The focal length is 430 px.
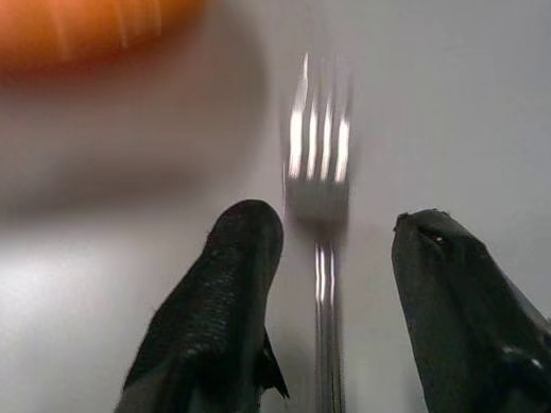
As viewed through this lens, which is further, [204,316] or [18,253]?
[18,253]

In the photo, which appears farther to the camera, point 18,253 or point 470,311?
point 18,253

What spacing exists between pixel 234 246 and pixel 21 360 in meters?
0.083

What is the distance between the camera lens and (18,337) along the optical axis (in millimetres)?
124

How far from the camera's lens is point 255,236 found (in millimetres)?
81

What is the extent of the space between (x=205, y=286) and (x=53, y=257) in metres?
0.089

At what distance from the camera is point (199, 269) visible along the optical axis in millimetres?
72

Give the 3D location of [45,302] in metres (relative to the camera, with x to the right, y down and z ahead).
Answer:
(-0.066, 0.027, 0.129)

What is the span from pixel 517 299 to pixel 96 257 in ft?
0.386

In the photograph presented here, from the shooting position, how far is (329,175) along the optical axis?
15.1 centimetres

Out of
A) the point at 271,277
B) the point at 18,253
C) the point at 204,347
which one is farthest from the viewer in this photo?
the point at 18,253

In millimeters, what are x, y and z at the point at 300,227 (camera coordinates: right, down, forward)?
(8, 7, 143)

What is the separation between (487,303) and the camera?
0.065 m

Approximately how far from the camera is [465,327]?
0.065 metres

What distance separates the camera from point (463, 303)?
0.221 feet

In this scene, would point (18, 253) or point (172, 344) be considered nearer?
point (172, 344)

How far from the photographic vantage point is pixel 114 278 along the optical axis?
0.442ft

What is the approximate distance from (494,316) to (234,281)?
0.040m

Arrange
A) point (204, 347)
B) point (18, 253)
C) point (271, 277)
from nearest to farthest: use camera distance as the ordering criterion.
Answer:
1. point (204, 347)
2. point (271, 277)
3. point (18, 253)

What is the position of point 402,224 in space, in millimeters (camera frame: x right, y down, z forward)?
(28, 4, 94)

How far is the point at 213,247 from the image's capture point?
7.6 centimetres
